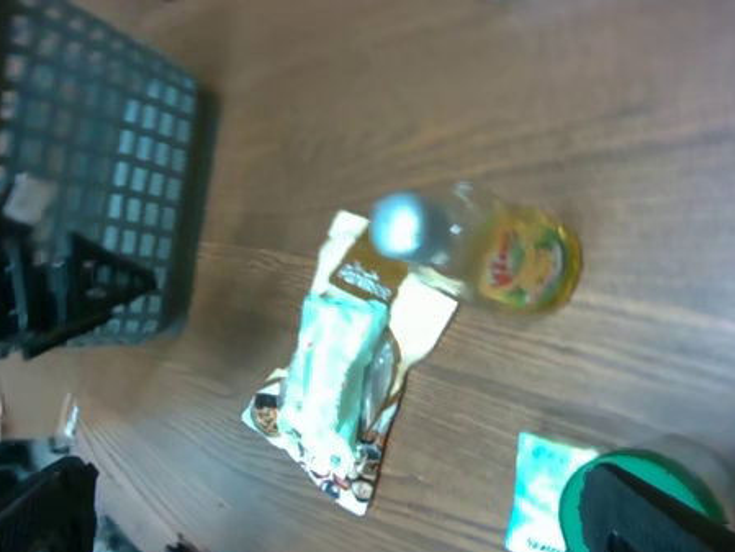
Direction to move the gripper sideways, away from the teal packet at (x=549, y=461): left.
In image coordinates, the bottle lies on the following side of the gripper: right.
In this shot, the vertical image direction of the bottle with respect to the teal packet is up.
